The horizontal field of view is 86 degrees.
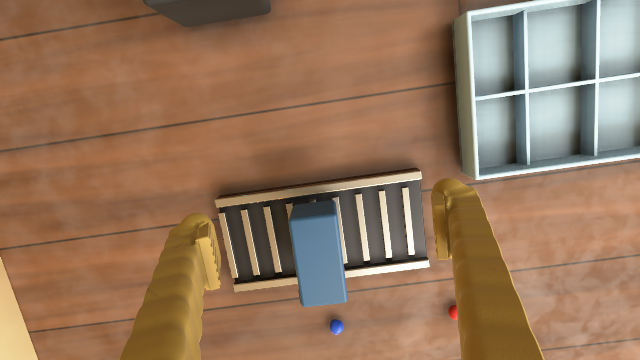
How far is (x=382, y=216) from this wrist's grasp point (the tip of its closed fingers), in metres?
0.187

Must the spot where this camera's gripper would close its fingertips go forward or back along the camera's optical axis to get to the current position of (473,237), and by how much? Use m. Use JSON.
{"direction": "back", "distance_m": 0.084}

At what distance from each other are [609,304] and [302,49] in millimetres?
499

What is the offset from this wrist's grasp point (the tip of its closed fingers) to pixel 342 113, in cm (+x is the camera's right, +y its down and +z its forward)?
(2.3, -10.6, 16.6)

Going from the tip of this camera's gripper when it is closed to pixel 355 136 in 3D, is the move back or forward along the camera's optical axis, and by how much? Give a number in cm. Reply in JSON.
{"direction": "forward", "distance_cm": 17.1}

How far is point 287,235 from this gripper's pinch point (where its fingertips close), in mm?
194

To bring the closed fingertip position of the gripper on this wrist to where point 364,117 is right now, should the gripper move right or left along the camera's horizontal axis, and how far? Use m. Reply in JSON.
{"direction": "right", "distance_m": 0.049}

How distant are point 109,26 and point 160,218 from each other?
0.224 meters

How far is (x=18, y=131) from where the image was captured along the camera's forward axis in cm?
40.7

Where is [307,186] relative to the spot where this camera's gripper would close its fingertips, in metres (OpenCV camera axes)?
(-0.017, -0.022, 0.164)

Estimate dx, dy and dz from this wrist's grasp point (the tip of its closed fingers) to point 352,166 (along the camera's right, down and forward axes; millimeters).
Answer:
(36, -45, 179)

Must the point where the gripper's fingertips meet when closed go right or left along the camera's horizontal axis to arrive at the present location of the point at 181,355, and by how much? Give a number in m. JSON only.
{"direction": "left", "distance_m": 0.044}

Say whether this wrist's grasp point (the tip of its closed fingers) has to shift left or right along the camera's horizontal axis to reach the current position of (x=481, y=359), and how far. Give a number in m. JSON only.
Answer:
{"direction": "right", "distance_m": 0.036}

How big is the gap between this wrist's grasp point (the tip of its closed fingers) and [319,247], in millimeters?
125

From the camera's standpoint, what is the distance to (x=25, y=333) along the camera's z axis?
0.730 meters

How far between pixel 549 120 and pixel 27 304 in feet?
2.251

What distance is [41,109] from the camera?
1.315 ft

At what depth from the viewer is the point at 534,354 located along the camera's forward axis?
81 mm

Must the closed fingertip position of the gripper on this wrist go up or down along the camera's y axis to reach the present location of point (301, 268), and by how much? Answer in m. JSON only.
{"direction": "down", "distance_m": 0.061}

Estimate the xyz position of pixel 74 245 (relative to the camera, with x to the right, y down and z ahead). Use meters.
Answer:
(-0.310, 0.083, 0.436)
